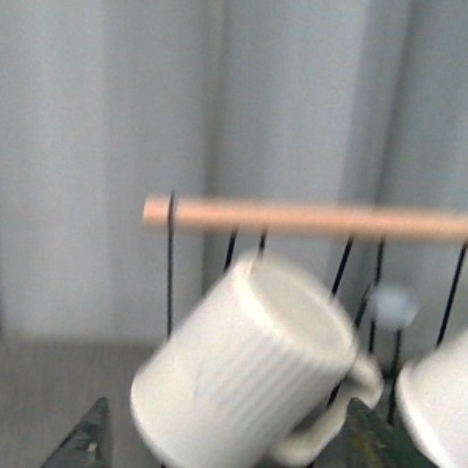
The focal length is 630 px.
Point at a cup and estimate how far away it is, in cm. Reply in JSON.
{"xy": [266, 345], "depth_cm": 27.6}
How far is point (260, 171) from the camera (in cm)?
44.4
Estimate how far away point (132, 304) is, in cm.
48.4
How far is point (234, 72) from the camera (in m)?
0.415
